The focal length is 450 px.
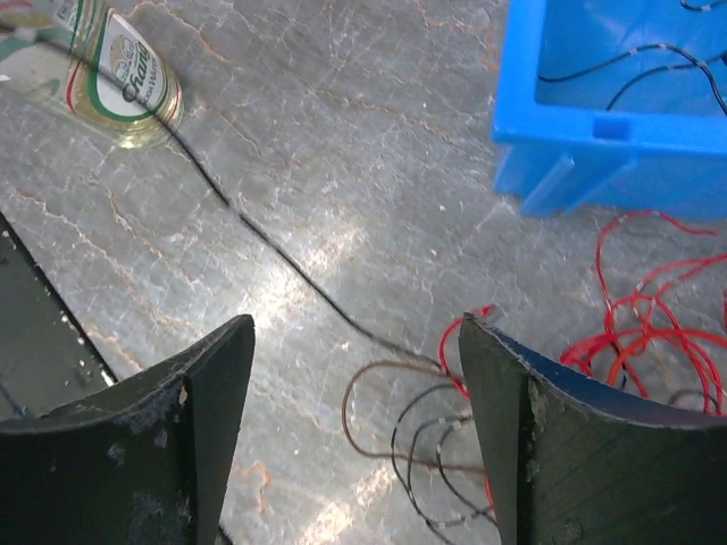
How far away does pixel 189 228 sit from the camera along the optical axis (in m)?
0.28

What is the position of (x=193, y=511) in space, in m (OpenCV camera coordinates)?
(-0.037, 0.052, 0.096)

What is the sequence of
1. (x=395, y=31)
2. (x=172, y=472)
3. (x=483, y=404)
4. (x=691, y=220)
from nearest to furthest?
(x=172, y=472), (x=483, y=404), (x=691, y=220), (x=395, y=31)

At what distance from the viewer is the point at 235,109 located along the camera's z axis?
279mm

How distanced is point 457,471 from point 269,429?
0.353ft

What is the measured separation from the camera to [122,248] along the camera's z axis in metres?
0.28

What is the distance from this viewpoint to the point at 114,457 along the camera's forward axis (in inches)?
2.59

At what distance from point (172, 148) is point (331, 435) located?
204 mm

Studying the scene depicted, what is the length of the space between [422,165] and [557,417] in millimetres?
200

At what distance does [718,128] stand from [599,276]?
0.12 m

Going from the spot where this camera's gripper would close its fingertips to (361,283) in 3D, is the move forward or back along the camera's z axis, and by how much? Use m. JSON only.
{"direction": "forward", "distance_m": 0.107}

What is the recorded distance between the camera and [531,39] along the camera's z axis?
0.469ft

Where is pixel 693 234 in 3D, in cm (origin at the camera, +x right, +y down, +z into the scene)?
(17.5, -2.0, 23.2)

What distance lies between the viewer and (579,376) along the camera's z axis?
9.4 centimetres

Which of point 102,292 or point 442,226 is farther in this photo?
point 102,292

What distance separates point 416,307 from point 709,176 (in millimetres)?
143

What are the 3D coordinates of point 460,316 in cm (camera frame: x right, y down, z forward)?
(5.5, 2.4, 24.6)

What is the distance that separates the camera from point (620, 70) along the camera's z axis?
0.24 m

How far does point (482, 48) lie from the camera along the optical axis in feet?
0.85

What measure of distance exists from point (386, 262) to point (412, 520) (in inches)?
5.58

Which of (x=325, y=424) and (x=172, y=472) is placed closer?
(x=172, y=472)

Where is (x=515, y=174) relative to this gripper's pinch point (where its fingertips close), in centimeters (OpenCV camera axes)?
(7.3, -6.4, 5.4)

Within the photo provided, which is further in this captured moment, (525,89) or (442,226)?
(442,226)

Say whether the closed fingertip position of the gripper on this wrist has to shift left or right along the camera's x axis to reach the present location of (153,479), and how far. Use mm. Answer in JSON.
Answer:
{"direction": "left", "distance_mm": 35}

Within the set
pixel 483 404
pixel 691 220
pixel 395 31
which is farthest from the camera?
pixel 395 31

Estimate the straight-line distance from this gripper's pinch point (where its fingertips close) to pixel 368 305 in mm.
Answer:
105

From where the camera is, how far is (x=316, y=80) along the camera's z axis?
10.75 inches
